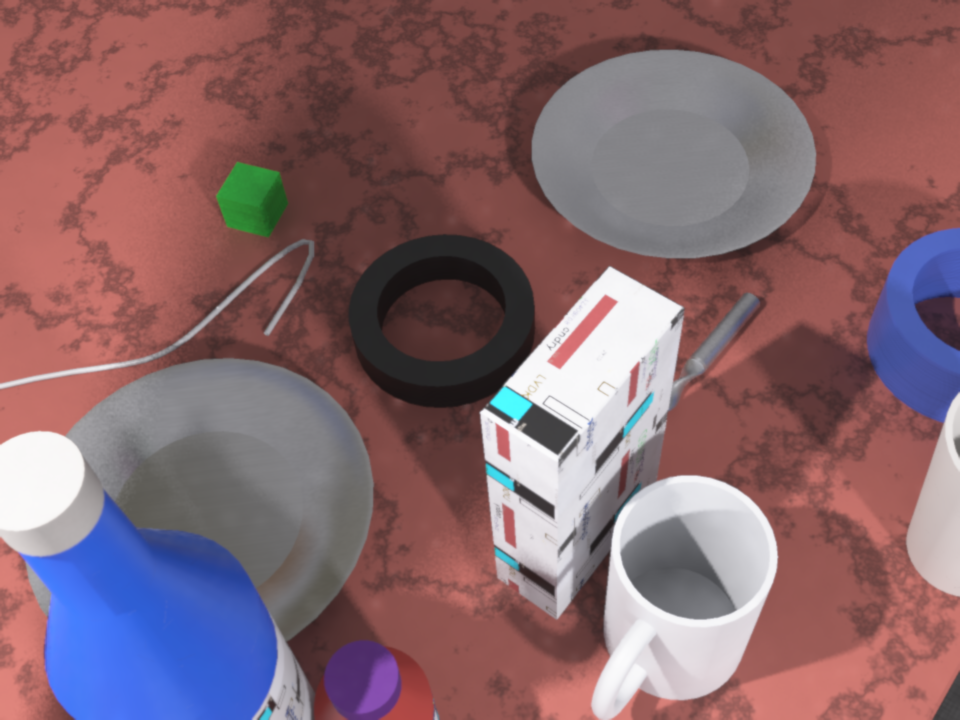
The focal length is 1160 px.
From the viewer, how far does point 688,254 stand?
697 mm

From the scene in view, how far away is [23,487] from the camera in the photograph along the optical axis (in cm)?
31.5

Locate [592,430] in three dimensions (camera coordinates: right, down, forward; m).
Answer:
(0.046, 0.029, 0.472)

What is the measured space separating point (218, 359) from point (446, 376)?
13.6 cm

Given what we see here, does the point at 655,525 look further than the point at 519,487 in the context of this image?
Yes

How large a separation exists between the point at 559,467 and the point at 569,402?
0.089ft

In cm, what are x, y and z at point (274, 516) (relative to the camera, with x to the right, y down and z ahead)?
(-11.2, 8.6, 63.6)

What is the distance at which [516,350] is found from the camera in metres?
0.663

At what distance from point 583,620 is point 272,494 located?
0.603ft

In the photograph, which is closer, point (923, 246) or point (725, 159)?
point (923, 246)

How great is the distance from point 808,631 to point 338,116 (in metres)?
0.459

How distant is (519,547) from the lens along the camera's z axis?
0.556 m

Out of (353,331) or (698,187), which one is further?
(698,187)

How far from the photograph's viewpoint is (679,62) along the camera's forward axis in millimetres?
790

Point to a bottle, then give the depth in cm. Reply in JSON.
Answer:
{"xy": [373, 686], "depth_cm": 46.7}

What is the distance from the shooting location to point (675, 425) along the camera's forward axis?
65.8 centimetres

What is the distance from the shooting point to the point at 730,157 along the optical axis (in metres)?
0.760

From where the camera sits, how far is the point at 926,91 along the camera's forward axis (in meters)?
0.789
